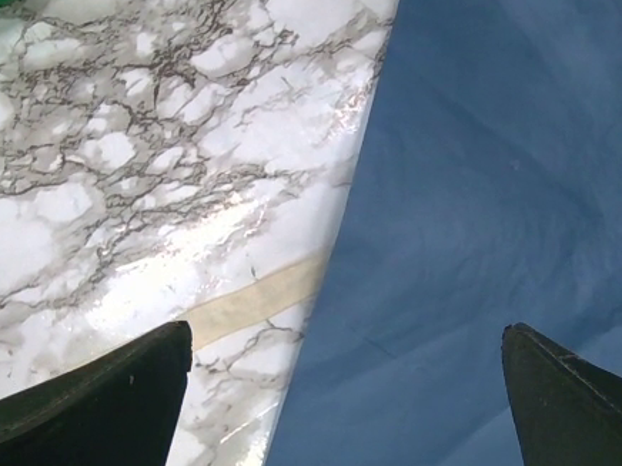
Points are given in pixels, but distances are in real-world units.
Pixel (508, 130) to pixel (432, 321), how far? Reply in plain English. Answer: Approximately 143 mm.
Tell me the distance from the camera to pixel (116, 77). Reply in plain English. Answer: 364 mm.
Quick one: depth of pixel (577, 423)? Reply in plain English. Answer: 92 mm.
